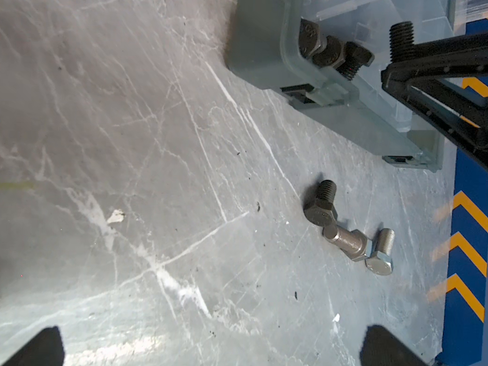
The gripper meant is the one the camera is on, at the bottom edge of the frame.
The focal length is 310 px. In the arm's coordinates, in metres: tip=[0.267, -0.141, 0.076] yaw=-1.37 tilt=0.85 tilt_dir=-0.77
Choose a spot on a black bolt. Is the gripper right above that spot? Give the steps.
Black bolt: at (400, 30)
Going straight down, the gripper lands at: (111, 283)
Gap right in the image ~ 0.164 m
Gap up in the image ~ 0.129 m
Image right, in the arm's axes = (cos(yaw), sin(yaw)) = (cos(-1.37), sin(-1.37)) = (0.199, -0.980)
Image up, in the arm's axes = (-sin(yaw), cos(yaw)) = (0.980, 0.199)
Move = gap right * image right + gap up * image up = 0.164 * (0.199, -0.980) + 0.129 * (0.980, 0.199) = (0.159, -0.135) m
Goal = tip + move = (0.267, -0.141) + (0.159, -0.135) = (0.426, -0.276) m
Distance to move = sqrt(0.159**2 + (-0.135)**2) = 0.209 m
Lined up (within 0.02 m)? 0.209 >= 0.02, so no
